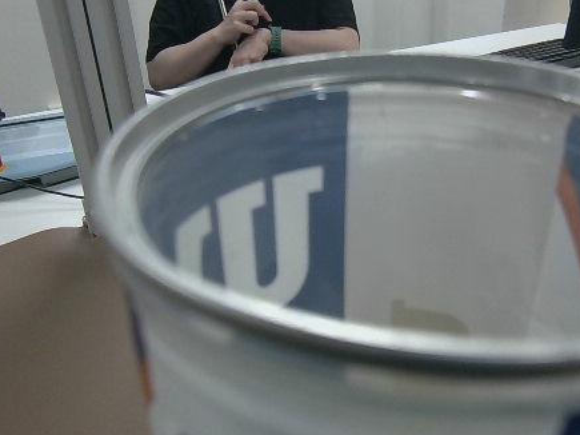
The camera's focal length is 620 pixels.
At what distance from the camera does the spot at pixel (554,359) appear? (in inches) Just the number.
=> 3
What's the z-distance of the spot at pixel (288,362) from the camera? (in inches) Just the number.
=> 3
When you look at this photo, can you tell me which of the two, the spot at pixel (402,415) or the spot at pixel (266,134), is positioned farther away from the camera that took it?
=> spot at pixel (266,134)
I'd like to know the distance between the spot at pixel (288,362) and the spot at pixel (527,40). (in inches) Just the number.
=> 58
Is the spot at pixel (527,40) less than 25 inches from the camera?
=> nope
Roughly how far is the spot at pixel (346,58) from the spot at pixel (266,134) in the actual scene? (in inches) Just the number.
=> 3
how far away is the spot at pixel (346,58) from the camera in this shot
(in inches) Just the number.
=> 9
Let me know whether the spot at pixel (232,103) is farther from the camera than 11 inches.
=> nope
